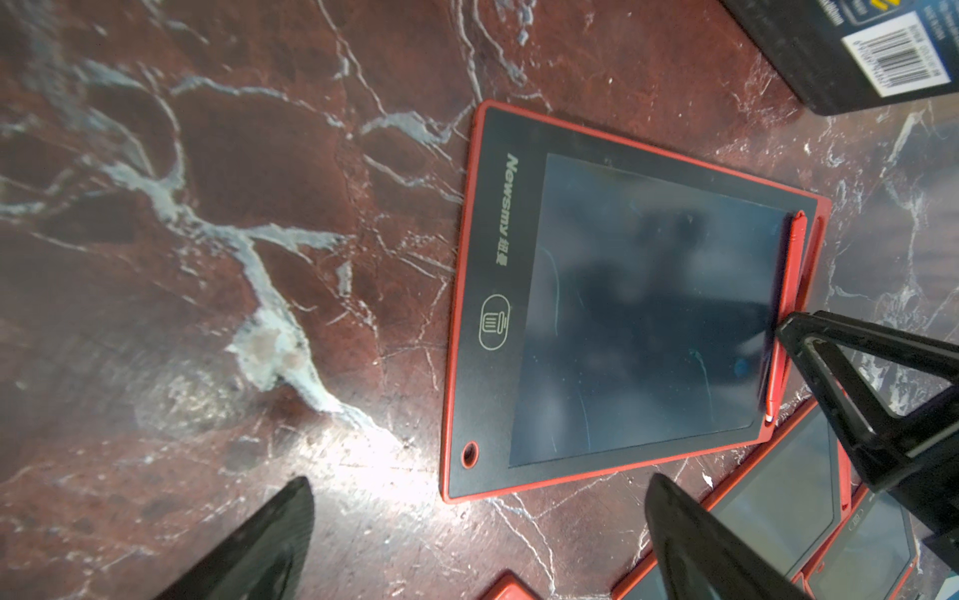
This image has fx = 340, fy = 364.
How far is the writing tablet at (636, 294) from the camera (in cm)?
15.0
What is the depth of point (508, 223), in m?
0.124
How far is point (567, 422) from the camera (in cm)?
15.2
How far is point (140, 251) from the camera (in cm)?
9.0
